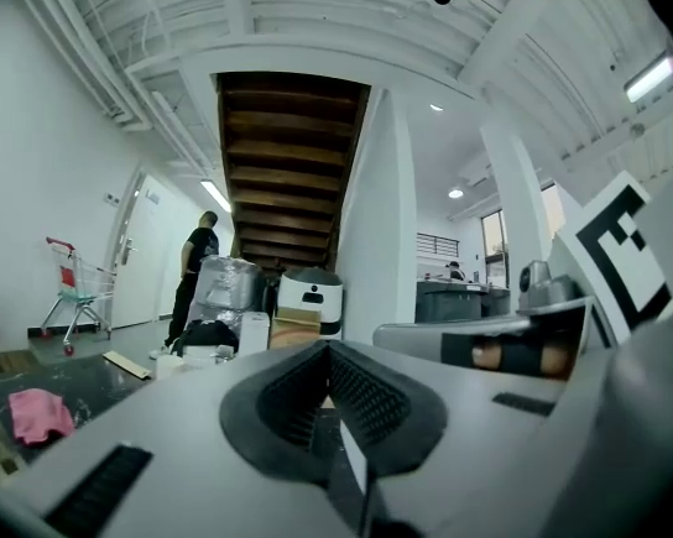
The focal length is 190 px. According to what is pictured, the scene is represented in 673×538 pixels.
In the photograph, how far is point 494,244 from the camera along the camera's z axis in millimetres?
5543

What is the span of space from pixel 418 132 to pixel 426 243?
138.53 inches

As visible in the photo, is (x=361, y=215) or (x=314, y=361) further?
(x=361, y=215)

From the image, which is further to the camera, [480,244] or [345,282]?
[480,244]

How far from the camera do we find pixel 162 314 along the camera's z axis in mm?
2325

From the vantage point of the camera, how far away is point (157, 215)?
194.3 centimetres

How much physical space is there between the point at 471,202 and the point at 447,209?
100.9 centimetres

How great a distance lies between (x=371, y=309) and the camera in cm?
110.6

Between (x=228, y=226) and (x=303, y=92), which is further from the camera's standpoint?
(x=228, y=226)

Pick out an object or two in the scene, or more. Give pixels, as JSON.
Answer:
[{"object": "pink towel", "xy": [37, 413]}]

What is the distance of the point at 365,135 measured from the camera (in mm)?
1602

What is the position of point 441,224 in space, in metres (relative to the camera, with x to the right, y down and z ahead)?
(3.990, -1.627, 6.466)

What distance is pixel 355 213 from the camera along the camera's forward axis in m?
1.820

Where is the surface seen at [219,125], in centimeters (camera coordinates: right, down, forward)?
(-102.8, -124.5, 118.2)

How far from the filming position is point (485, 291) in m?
0.991

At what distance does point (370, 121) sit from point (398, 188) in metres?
1.174

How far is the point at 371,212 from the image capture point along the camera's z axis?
1.304 metres

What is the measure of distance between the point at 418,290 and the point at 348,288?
0.832 metres
